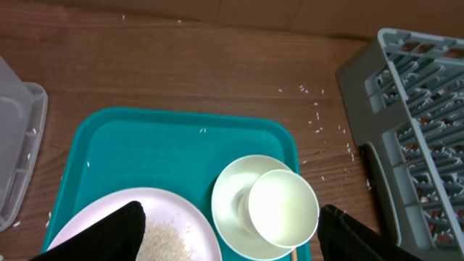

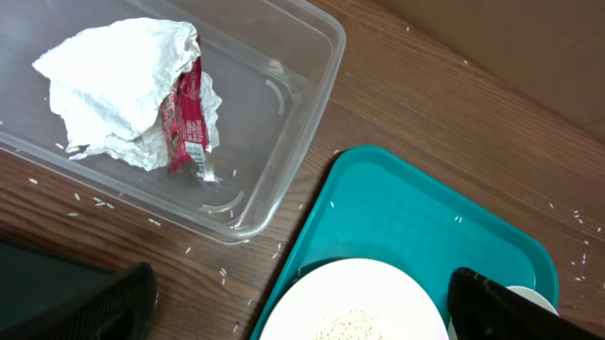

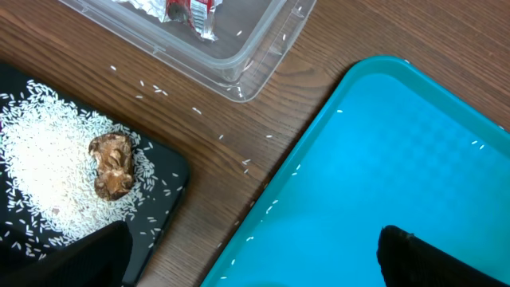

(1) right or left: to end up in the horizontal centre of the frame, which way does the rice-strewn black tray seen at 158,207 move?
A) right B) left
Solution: A
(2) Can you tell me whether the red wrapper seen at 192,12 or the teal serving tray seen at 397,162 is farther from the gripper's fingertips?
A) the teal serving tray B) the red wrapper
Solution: A
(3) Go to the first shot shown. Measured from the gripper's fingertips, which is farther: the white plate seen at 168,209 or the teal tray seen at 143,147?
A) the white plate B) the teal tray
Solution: B
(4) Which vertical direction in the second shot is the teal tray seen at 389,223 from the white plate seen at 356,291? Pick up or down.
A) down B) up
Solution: B
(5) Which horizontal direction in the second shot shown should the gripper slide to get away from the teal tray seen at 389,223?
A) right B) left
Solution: B
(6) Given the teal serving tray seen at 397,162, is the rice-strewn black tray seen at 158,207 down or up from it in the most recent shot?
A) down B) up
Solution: A
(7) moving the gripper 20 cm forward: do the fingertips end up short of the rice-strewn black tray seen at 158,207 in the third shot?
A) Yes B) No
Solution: B
